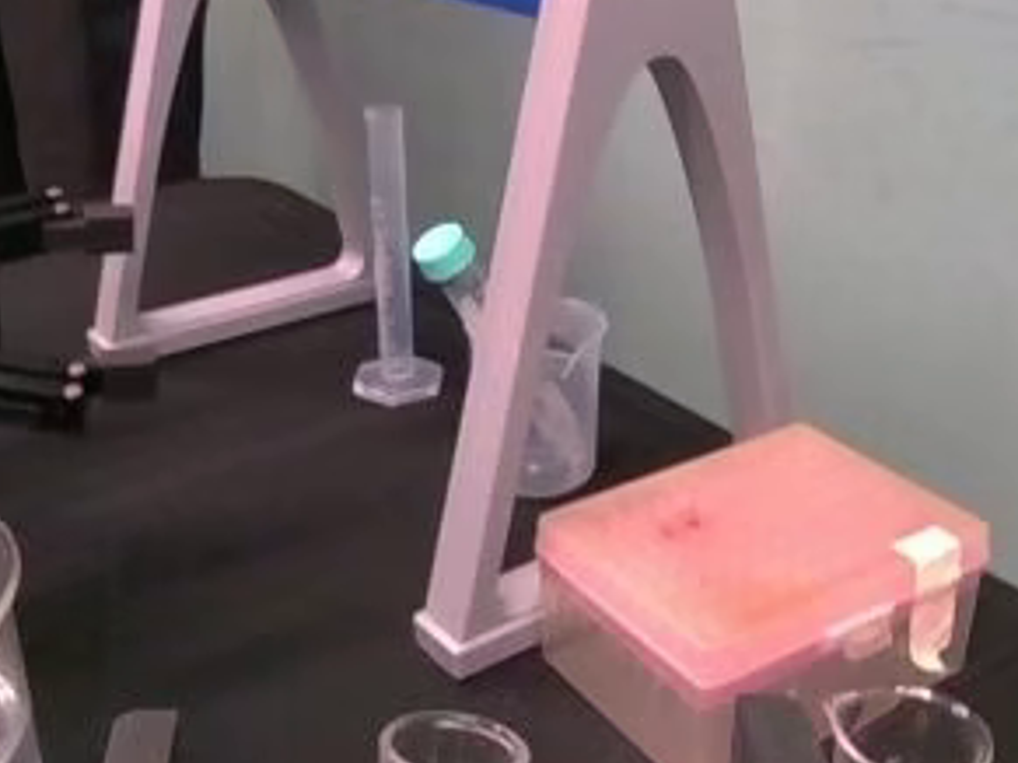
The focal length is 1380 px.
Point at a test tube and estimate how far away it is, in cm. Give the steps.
Pixel: (400, 379)
Edge pixels: (397, 106), (397, 404)
Size in pixels = 404 - 106 = 298 px
Actual size: about 13.6 cm
Depth = focal length * actual size / size in pixels = 1380 * 13.6 / 298 = 63.0 cm
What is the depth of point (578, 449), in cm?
54.5
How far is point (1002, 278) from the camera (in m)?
0.764
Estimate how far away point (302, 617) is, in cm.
48.4
